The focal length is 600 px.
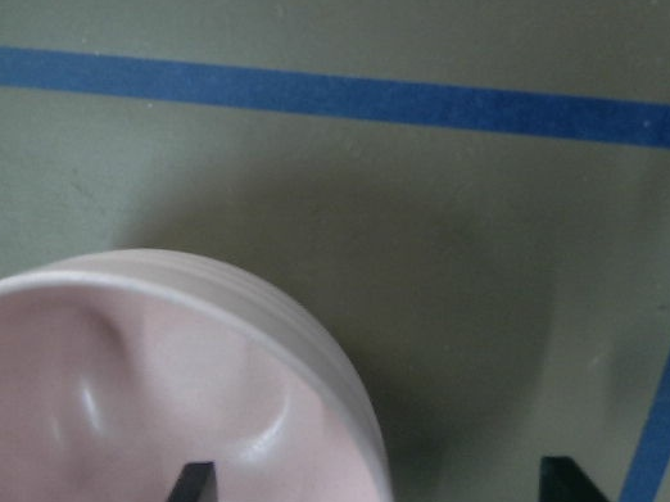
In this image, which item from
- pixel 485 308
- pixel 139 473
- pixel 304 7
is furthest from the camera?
pixel 139 473

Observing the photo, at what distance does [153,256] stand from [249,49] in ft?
0.179

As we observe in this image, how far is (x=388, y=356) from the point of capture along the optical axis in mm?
169

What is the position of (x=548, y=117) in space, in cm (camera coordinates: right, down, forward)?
(4.9, -3.1, 13.9)

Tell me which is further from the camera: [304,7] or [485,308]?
[485,308]

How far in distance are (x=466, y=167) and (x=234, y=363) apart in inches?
3.37

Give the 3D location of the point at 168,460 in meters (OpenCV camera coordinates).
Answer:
(-0.053, 0.066, 0.187)

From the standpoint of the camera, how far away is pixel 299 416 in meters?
0.172

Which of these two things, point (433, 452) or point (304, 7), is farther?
point (433, 452)

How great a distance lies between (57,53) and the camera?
15.2 centimetres

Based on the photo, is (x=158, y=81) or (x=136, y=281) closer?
(x=136, y=281)

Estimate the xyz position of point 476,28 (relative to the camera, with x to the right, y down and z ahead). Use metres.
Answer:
(0.032, -0.050, 0.135)

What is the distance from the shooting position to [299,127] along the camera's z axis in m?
0.149

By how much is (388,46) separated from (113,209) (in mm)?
86

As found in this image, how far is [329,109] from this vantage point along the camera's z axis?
14.6cm

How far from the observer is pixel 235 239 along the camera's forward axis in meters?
0.163

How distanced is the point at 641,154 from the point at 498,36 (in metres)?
0.043

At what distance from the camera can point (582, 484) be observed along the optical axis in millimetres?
131

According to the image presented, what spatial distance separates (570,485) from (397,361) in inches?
2.18

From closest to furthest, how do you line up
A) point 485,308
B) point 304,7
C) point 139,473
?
point 304,7 < point 485,308 < point 139,473

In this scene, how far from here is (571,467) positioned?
13.9cm

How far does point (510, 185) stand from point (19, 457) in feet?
0.497

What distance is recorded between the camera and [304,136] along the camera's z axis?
150 mm
